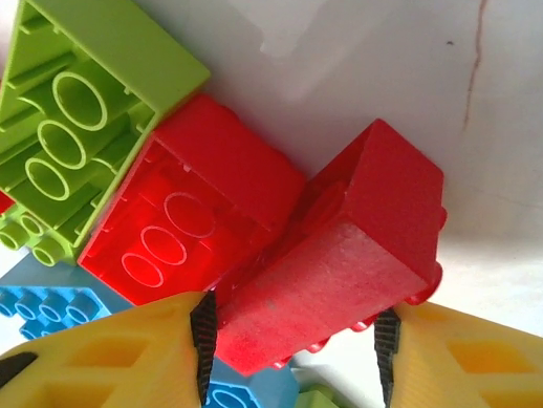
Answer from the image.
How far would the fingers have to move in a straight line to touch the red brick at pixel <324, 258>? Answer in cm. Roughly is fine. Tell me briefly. Distance is 3 cm.
